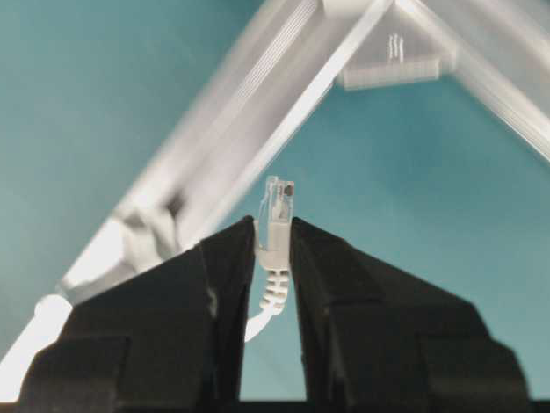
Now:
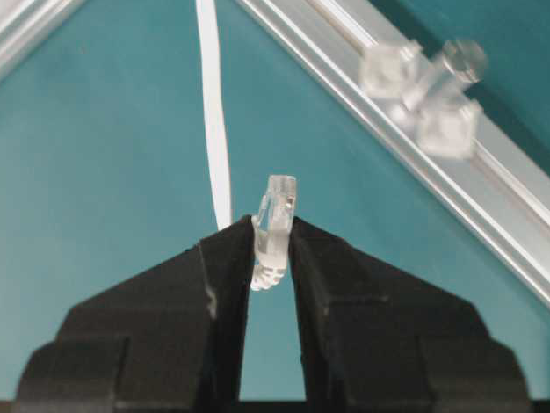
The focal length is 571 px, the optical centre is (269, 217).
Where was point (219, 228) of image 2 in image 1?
hidden
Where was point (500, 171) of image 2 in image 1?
out of view
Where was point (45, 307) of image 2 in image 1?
out of view
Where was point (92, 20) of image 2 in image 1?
[309, 154]
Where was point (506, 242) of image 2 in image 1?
out of view
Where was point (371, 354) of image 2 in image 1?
on the gripper
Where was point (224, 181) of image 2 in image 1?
hidden
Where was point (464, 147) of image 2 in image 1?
out of view
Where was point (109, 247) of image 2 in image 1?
hidden
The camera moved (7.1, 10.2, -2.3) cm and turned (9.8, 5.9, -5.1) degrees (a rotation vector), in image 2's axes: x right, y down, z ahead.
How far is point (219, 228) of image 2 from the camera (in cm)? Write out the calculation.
Match in image 1: hidden, so can't triangulate
Depth ≈ 24.9 cm
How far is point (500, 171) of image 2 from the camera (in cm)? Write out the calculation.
Match in image 1: out of view, so can't triangulate
Depth ≈ 22.8 cm
